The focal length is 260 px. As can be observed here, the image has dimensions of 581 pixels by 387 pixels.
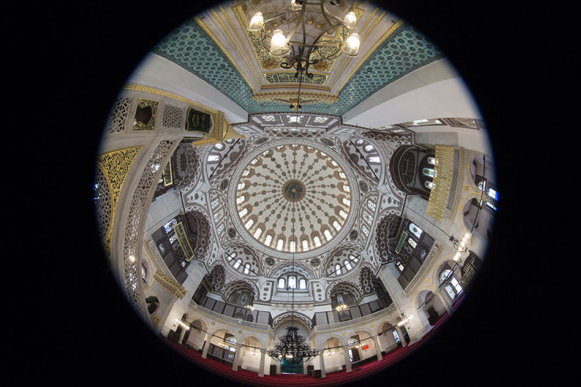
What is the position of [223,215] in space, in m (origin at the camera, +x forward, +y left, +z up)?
(13.51, 3.46, -1.12)

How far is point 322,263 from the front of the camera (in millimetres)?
14369

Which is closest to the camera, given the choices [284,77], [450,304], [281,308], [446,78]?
[446,78]

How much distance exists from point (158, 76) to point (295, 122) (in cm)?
438

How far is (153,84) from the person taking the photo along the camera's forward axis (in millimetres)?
3958

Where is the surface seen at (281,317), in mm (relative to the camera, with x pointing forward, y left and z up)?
(13103, 470, -6220)

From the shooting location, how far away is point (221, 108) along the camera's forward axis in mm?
5578

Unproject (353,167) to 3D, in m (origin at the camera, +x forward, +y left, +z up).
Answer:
(12.75, -3.11, 1.30)

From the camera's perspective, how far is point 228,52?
4383mm

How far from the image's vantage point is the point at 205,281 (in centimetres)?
1238

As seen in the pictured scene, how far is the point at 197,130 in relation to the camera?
546cm

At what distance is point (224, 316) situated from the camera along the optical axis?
11.9 m

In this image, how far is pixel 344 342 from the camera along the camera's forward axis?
11776 mm

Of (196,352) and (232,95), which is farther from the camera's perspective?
(196,352)

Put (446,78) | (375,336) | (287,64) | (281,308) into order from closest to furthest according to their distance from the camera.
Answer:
1. (446,78)
2. (287,64)
3. (375,336)
4. (281,308)

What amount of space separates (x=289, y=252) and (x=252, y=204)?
3.48m

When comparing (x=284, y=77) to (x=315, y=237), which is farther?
(x=315, y=237)

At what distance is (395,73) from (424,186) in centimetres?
670

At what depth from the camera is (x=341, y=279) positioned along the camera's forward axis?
545 inches

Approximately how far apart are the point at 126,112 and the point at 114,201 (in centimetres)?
138

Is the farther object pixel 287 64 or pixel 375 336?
pixel 375 336

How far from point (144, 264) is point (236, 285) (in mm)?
6010

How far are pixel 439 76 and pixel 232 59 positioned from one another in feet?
10.8
